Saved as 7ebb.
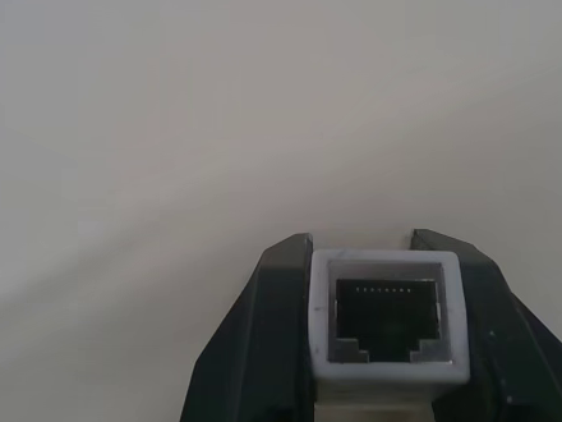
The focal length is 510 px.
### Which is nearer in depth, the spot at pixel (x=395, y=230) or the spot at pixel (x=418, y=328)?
the spot at pixel (x=418, y=328)

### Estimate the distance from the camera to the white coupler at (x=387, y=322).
around 6.7 centimetres

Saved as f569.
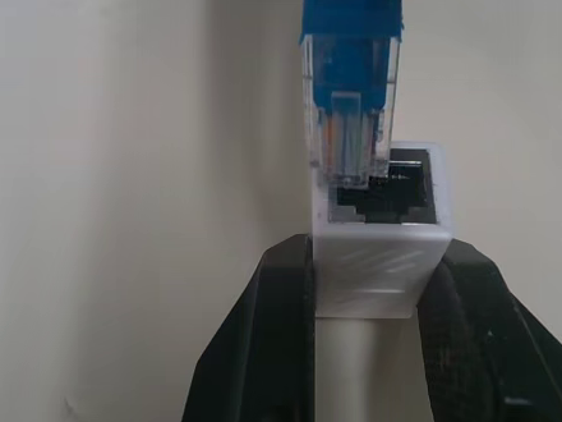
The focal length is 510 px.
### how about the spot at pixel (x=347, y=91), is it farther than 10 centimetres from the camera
no

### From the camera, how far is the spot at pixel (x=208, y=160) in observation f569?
around 12.1 centimetres

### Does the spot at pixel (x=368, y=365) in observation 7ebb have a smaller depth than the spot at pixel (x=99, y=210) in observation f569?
yes

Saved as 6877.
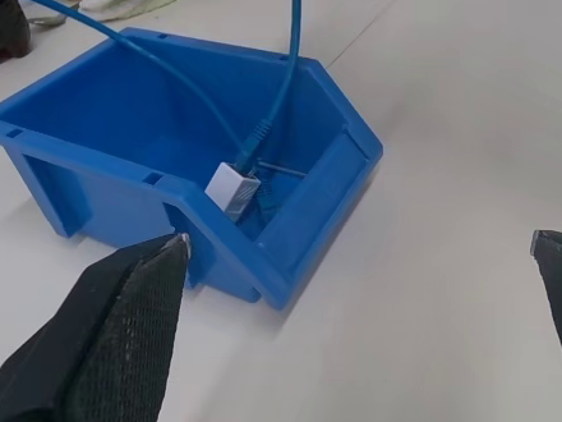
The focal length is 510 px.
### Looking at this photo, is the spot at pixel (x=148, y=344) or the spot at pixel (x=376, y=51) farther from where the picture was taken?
the spot at pixel (x=376, y=51)

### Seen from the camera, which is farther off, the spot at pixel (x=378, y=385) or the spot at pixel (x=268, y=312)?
the spot at pixel (x=268, y=312)

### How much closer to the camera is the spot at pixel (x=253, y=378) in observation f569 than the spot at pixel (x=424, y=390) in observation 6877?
17.1 centimetres

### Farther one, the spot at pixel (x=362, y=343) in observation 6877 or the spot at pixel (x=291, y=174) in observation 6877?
the spot at pixel (x=291, y=174) in observation 6877

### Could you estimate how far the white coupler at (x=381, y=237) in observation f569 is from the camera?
around 7.7 centimetres

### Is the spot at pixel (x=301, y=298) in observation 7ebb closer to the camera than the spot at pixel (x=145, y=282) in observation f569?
yes

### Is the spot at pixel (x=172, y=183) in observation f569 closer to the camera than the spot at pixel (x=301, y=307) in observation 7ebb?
no

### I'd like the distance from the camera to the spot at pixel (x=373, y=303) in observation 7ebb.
around 6.9 centimetres

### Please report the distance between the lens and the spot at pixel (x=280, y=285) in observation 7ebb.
around 7.3 centimetres

